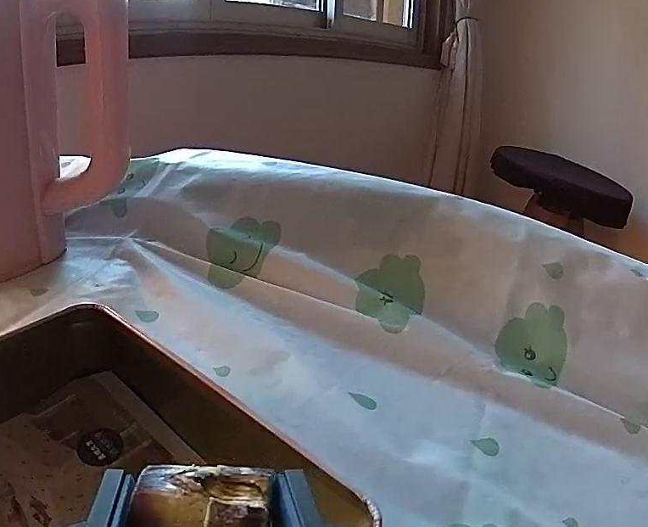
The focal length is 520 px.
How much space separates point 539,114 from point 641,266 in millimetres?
2156

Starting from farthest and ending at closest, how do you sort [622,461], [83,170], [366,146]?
[366,146] → [83,170] → [622,461]

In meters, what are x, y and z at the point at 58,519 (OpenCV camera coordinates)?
(-0.089, 0.088, 0.146)

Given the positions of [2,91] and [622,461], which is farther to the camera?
[2,91]

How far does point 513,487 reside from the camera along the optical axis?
0.654ft

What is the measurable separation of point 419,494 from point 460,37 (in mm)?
2193

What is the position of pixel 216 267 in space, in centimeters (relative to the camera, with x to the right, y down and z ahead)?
(-6.4, 0.2, 31.0)

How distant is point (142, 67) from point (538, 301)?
3.598 feet

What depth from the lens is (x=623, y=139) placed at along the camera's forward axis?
1.999m

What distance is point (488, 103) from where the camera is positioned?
229.9 centimetres

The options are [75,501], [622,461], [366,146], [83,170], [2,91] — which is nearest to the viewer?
[75,501]

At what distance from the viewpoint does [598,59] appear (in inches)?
77.24

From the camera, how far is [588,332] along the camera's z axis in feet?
0.924

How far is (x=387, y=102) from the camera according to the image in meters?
1.922

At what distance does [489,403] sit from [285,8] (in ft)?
4.961

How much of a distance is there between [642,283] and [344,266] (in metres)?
0.197

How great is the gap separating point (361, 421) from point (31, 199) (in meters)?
0.244

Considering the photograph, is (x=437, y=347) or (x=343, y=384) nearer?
(x=343, y=384)

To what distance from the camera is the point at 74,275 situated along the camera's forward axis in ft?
0.996

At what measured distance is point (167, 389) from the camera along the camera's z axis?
0.181 m

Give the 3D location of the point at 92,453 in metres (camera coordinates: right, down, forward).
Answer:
(-0.088, 0.073, 0.176)

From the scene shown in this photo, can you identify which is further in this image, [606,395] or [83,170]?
[83,170]

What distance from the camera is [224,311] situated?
27.8 centimetres
